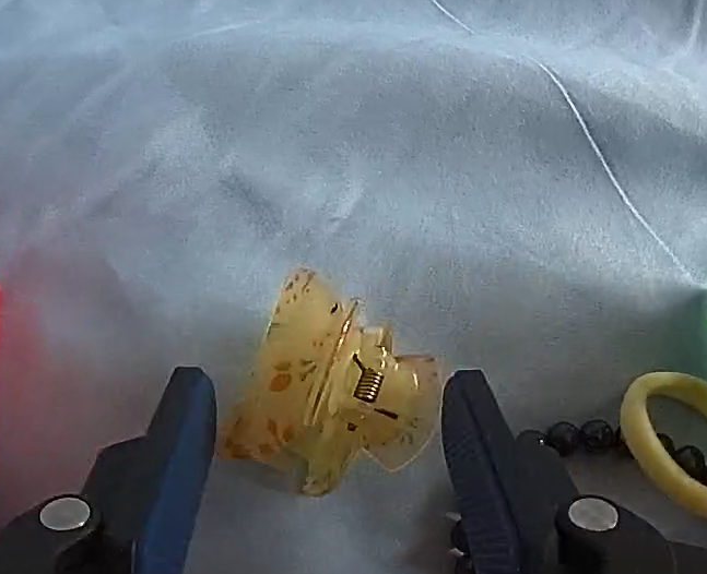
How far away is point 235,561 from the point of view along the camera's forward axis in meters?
0.127

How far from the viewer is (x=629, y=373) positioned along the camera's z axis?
14.4 cm

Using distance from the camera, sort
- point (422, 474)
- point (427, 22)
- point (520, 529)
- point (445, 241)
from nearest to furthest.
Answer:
point (520, 529) < point (422, 474) < point (445, 241) < point (427, 22)

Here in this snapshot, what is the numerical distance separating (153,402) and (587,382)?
0.095 m

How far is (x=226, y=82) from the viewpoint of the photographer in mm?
164

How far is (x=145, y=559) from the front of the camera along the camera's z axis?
7.4cm

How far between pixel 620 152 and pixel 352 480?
0.339ft

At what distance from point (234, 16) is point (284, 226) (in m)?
0.072

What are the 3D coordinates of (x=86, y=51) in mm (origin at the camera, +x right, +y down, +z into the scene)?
(-73, -63, 166)

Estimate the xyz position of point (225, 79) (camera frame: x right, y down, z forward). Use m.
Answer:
(-0.033, -0.053, 0.164)

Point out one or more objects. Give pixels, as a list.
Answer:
- yellow ring band (680, 450)

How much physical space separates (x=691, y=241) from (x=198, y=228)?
12.3 centimetres

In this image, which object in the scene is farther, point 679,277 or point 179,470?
point 679,277

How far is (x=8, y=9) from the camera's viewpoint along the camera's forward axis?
0.617 feet

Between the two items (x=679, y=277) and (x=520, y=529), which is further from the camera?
(x=679, y=277)

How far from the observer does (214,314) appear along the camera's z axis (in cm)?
15.1

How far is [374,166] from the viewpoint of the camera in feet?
0.531

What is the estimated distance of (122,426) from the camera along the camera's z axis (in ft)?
0.458
